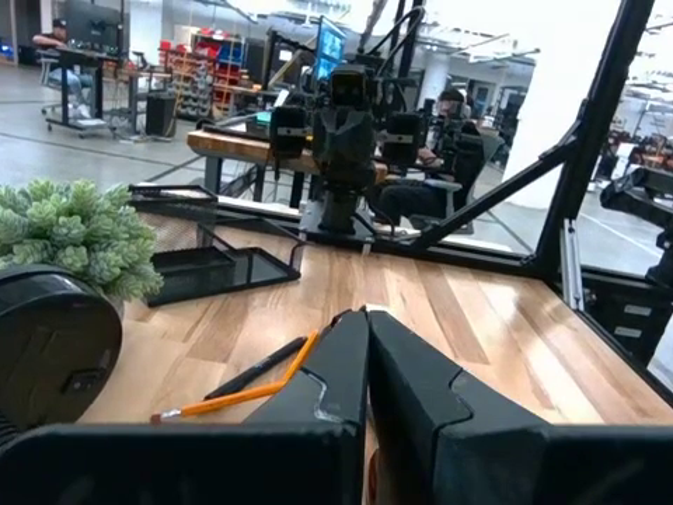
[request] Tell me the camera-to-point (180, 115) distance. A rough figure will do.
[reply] 4.8 metres
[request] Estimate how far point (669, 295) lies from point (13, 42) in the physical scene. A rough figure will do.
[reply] 6.3 metres
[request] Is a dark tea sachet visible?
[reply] No
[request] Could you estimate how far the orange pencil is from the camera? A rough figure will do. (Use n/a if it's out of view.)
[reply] 0.3 metres
